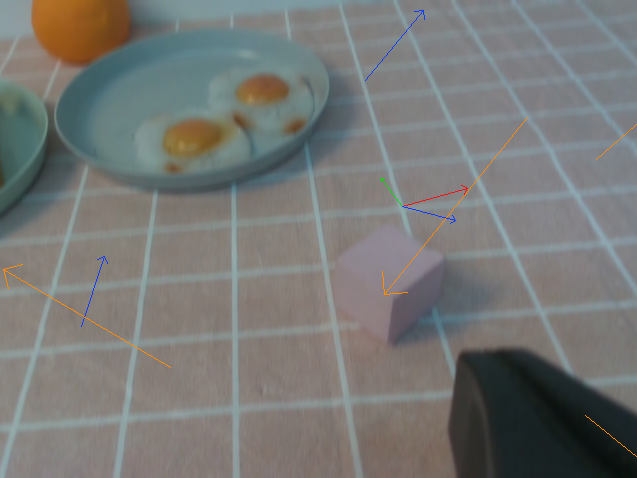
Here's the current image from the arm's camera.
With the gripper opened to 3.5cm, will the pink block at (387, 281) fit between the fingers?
Nope
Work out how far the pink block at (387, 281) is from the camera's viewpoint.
From the look of it, the pink block at (387, 281) is 25.7cm from the camera.
